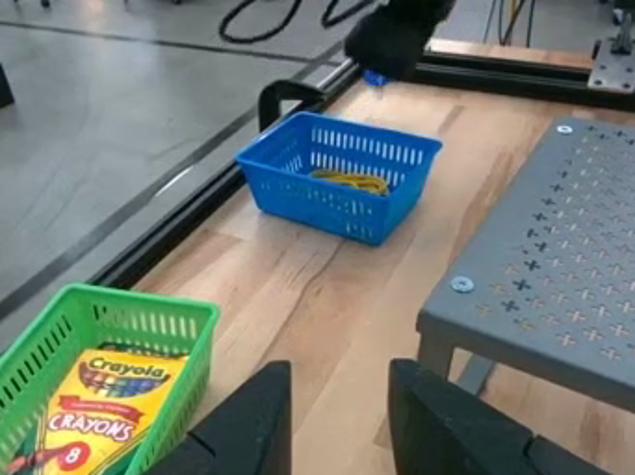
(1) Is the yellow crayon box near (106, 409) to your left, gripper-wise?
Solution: Yes.
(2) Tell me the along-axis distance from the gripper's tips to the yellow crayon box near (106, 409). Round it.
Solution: Around 20 centimetres forward.
